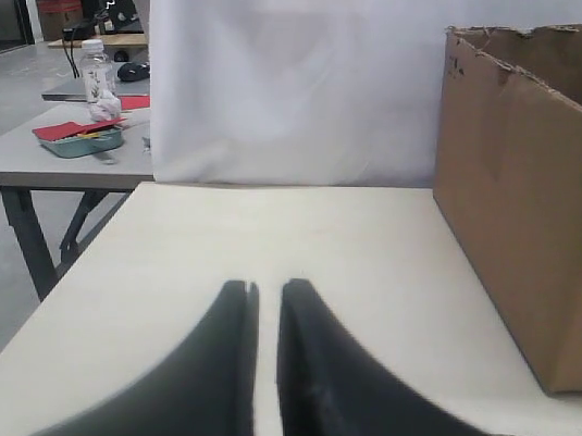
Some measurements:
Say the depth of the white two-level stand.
Can't see any white two-level stand
Find a bottle and give the pixel.
(94, 66)
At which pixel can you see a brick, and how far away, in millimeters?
Not in view
Can you see whether the spot at (345, 14) or the spot at (579, 324) is farther from the camera?
The spot at (345, 14)
